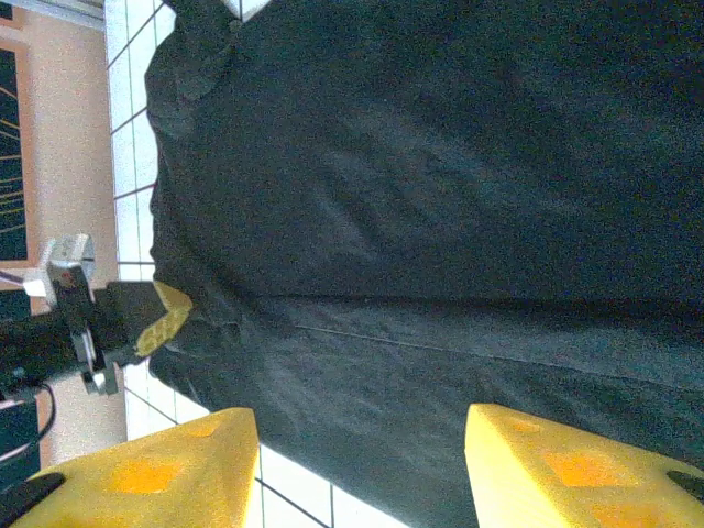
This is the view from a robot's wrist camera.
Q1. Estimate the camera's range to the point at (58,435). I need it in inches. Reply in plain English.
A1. The point at (58,435) appears at a camera distance of 26.7 inches.

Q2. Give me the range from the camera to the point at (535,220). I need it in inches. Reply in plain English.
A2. The point at (535,220) lies at roughly 7.7 inches from the camera.

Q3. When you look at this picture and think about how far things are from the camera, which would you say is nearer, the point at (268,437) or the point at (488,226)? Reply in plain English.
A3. In the depth comparison of the point at (268,437) and the point at (488,226), the closer one is the point at (488,226).

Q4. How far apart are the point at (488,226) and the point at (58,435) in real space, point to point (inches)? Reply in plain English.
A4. A straight line from the point at (488,226) to the point at (58,435) would be 29.8 inches long.

